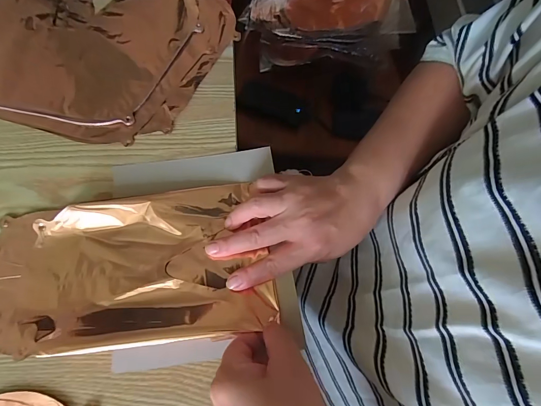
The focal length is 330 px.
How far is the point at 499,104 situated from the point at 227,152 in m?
0.232

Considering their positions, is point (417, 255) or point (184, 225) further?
point (184, 225)

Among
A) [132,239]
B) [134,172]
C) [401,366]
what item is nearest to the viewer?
[401,366]

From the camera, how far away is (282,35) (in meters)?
0.717

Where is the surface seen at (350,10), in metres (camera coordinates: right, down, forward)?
(0.175, -0.434, 0.752)

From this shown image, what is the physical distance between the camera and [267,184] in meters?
0.292

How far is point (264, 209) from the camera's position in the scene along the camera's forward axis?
281mm

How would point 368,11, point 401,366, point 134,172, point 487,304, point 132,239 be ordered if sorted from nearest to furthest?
point 487,304
point 401,366
point 132,239
point 134,172
point 368,11

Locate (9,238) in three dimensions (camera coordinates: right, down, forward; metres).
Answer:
(-0.248, 0.034, 0.286)

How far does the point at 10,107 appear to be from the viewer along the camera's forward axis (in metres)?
0.333

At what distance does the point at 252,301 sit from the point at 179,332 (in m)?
0.067

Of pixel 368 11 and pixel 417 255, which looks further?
pixel 368 11

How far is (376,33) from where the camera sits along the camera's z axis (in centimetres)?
72.4

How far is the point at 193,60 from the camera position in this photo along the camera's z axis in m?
0.381

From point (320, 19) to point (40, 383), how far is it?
0.793 metres

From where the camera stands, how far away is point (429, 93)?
33.7 cm

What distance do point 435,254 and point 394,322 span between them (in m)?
0.067

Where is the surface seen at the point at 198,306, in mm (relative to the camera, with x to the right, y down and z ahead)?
(-64, 89, 281)

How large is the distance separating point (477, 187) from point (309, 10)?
2.188 ft

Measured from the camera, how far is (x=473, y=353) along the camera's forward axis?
206mm

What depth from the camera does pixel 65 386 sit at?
0.256m

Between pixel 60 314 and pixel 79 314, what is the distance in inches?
0.66

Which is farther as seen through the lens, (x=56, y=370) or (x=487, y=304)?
(x=56, y=370)
